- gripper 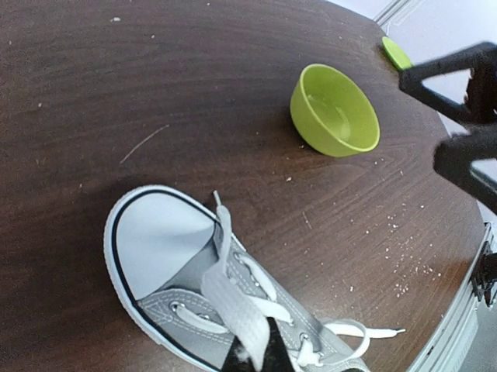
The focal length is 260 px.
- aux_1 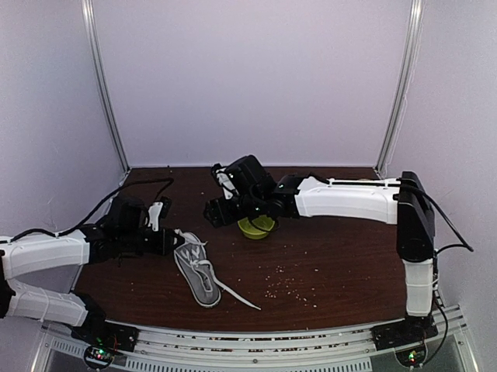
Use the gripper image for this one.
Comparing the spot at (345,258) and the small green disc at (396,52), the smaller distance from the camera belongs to the spot at (345,258).
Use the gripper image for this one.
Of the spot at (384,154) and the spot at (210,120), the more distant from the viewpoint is the spot at (384,154).
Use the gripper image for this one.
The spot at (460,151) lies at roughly 7.4 cm from the camera.
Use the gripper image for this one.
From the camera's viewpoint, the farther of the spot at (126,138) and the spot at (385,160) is the spot at (385,160).
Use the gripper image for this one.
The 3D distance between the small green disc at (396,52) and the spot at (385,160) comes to 42.3 cm.
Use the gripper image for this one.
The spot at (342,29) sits 46.8 cm from the camera.
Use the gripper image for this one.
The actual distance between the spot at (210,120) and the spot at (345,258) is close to 19.4 cm.
